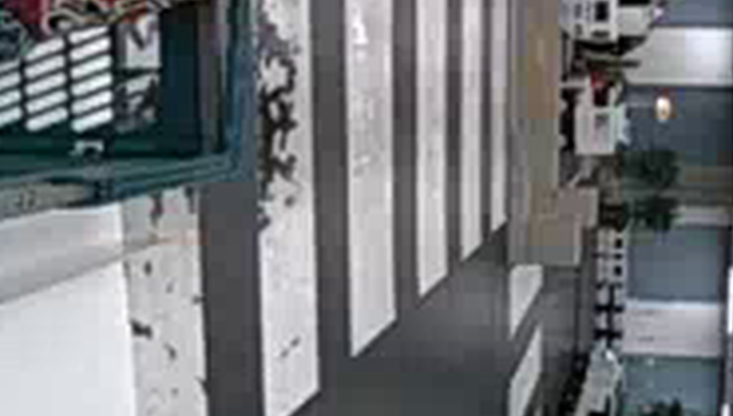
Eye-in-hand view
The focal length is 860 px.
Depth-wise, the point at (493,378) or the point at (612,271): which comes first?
the point at (493,378)
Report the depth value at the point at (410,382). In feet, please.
13.5 ft
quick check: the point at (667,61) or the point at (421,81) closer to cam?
the point at (421,81)
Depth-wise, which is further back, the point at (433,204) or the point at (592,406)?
the point at (592,406)
